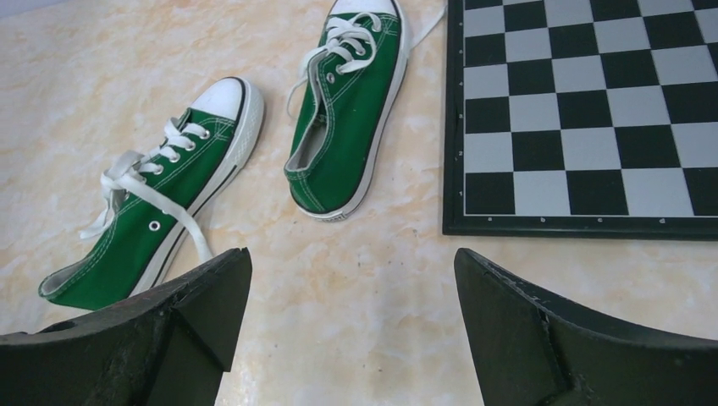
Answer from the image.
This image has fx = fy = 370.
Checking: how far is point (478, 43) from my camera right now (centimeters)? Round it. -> 33 centimeters.
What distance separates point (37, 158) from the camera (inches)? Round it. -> 18 inches.
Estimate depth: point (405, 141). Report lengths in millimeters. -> 337 millimeters.
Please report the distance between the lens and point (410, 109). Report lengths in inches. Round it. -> 14 inches.
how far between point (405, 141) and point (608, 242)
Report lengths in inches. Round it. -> 7 inches.
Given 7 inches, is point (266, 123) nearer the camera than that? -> Nope.
